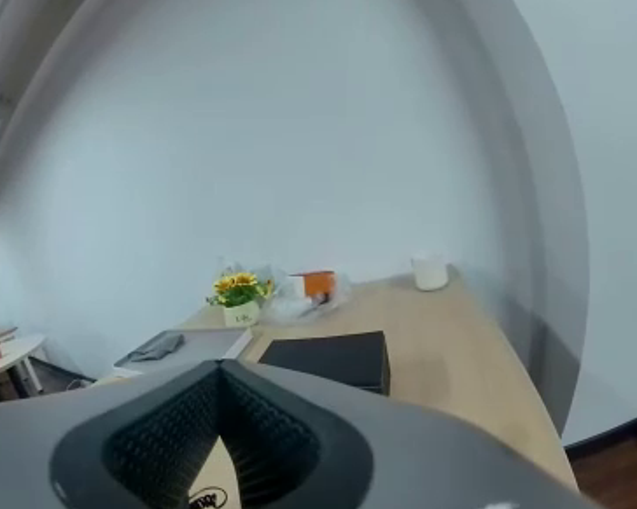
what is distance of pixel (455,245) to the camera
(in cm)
It's 82.7 centimetres away.
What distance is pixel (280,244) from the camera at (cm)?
That's 88.8 centimetres.
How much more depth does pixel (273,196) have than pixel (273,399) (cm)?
Around 77.4 centimetres deeper.
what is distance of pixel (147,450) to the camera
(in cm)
Pixel (147,450) sits about 5.6 centimetres away.
